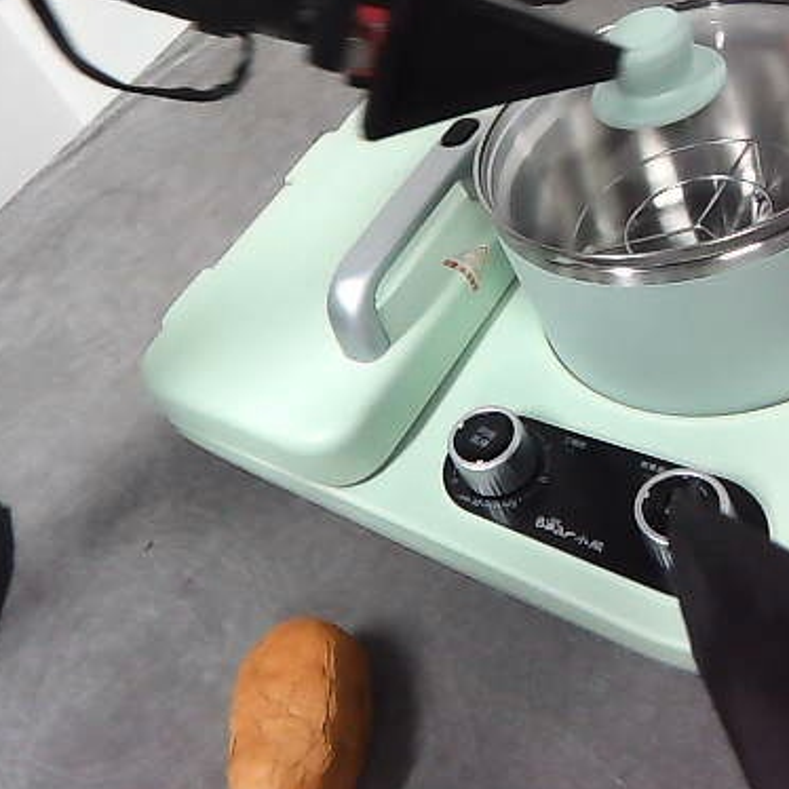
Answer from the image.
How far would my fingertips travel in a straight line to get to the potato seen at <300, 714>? 29.3 centimetres.
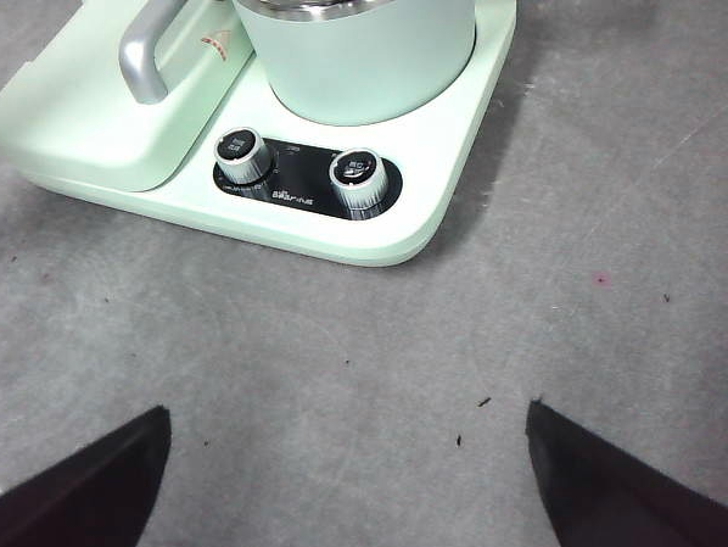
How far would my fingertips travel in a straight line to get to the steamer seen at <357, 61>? 26.4 centimetres.
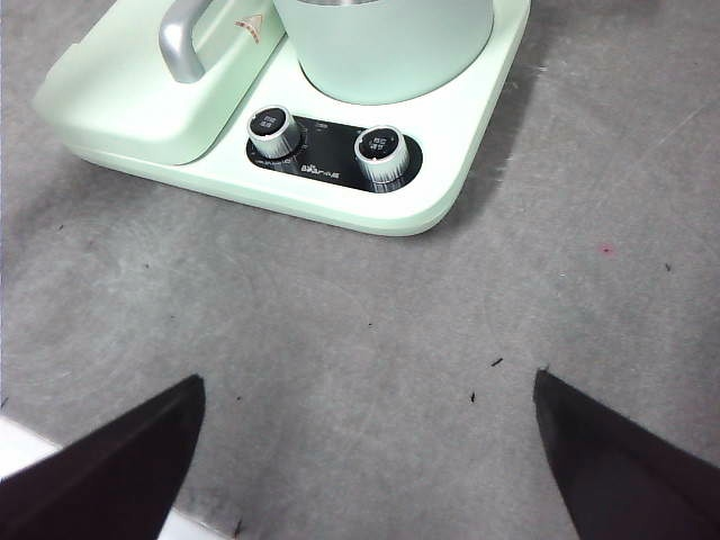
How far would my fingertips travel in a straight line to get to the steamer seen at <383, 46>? 26.6 centimetres.
